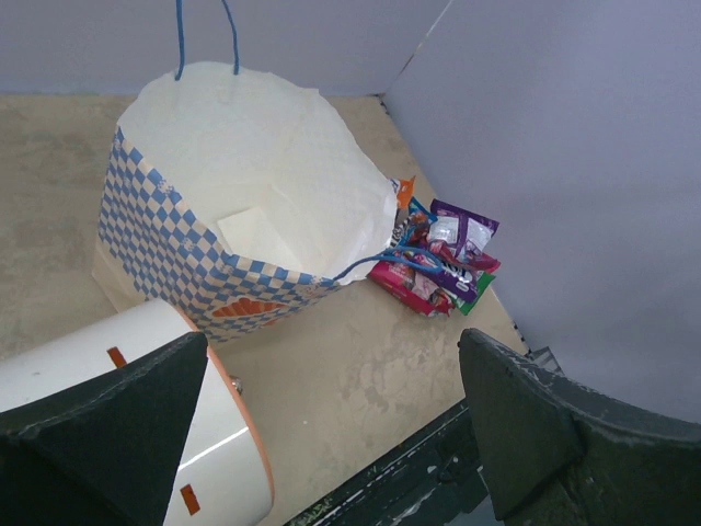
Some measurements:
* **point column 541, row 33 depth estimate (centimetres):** 78.1
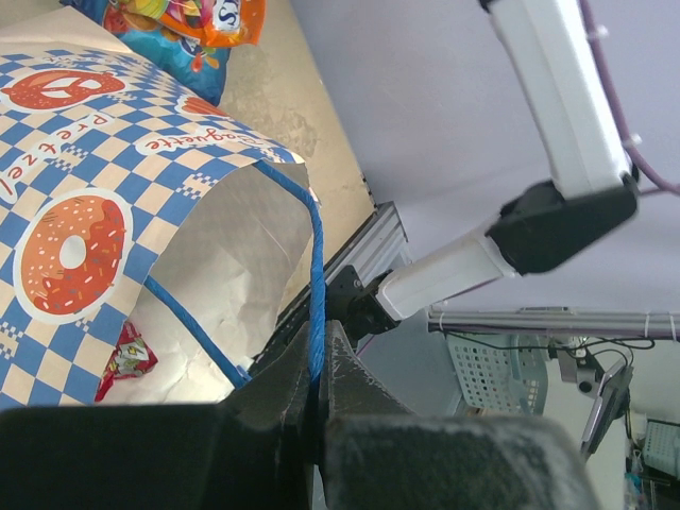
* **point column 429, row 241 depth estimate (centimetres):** 87.5
